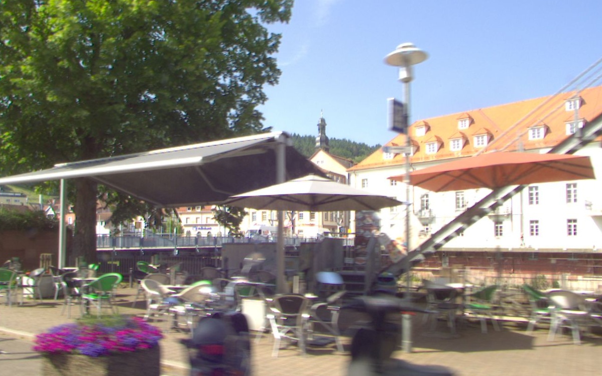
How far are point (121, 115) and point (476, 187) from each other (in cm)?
880

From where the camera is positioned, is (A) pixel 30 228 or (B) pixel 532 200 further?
(B) pixel 532 200

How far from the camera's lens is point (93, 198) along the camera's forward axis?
15.7 m

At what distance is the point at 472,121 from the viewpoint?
221 ft

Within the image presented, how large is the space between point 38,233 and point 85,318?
9784 millimetres

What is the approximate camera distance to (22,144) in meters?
14.4

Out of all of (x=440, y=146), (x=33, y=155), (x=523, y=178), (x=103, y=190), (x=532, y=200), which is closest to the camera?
(x=523, y=178)

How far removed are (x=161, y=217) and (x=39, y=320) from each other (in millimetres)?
9813

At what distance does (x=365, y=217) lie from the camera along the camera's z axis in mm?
13493

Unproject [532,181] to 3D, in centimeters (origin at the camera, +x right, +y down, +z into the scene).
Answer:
(459, -9, 1032)

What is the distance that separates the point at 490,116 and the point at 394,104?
64124 mm

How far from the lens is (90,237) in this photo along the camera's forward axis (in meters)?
15.4

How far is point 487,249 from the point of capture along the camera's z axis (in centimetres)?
5694

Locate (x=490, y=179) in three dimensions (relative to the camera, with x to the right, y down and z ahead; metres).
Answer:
(3.81, -0.14, 10.41)

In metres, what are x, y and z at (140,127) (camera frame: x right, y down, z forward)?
(-4.25, -1.54, 12.84)

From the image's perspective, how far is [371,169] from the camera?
69894mm

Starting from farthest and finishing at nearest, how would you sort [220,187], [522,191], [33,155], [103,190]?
[103,190] > [33,155] > [220,187] > [522,191]

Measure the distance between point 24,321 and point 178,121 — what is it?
8003 millimetres

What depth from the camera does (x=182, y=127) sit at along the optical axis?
13886 mm

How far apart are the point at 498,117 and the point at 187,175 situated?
199 ft

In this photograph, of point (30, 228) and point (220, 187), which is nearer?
point (220, 187)

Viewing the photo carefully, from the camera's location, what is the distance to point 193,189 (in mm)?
13188

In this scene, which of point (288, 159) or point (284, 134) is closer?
point (284, 134)
